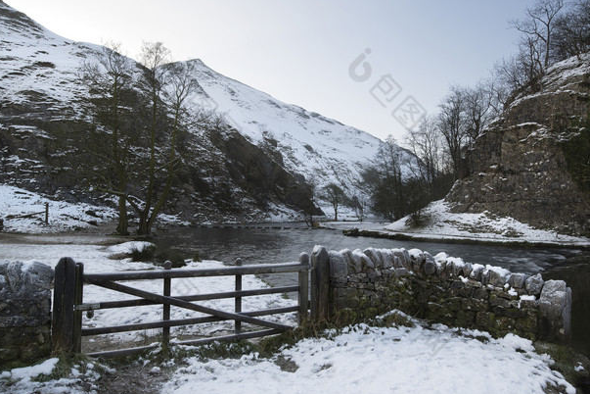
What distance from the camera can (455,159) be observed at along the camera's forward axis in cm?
4115

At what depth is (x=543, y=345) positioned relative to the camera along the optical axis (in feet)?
18.3

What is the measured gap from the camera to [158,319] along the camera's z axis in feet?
21.4

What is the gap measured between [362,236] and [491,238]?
449 inches

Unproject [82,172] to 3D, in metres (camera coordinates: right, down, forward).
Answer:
(-13.15, -1.54, 21.15)

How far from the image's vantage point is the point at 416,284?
283 inches

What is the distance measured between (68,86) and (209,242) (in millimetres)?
41588

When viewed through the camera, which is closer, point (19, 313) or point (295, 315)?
point (19, 313)

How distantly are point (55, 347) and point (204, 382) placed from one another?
188cm

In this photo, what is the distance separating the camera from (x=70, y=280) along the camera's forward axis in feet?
14.1

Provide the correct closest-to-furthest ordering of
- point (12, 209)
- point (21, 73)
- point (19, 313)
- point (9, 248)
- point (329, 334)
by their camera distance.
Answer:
point (19, 313) → point (329, 334) → point (9, 248) → point (12, 209) → point (21, 73)

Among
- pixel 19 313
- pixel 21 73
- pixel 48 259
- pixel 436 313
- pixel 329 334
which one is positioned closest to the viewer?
pixel 19 313

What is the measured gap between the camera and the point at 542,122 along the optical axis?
27.5 metres

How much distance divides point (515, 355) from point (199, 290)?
22.3ft

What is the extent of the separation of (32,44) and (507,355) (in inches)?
3373

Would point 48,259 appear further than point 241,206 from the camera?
No

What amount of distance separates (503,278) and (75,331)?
6.85 metres

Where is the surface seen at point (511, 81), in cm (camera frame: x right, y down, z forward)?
(2500, -1330, 4019)

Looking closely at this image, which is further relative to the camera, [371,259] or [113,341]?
[371,259]

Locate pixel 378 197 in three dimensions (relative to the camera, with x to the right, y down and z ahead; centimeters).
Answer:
(1425, 9, 5945)

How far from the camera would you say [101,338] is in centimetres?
566

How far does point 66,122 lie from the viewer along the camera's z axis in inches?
1475

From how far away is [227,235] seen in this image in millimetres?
29938
